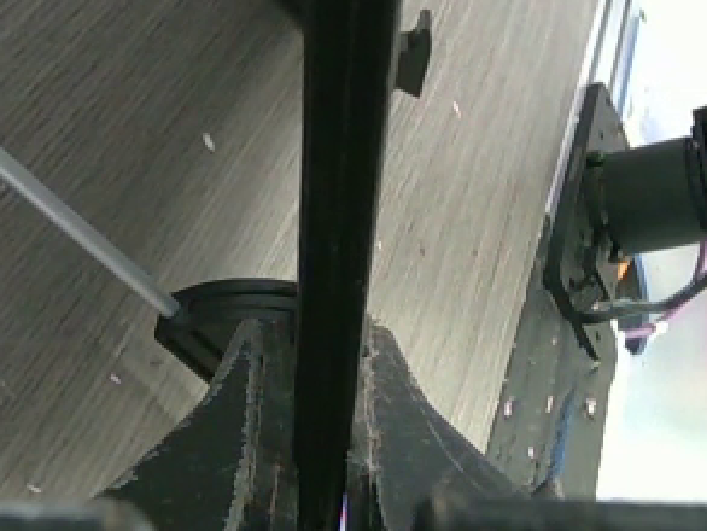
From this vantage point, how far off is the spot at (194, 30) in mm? 277 mm
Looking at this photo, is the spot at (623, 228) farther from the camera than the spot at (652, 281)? no
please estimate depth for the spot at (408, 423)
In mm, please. 99 mm
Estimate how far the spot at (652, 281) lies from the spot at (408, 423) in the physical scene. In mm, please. 590 mm
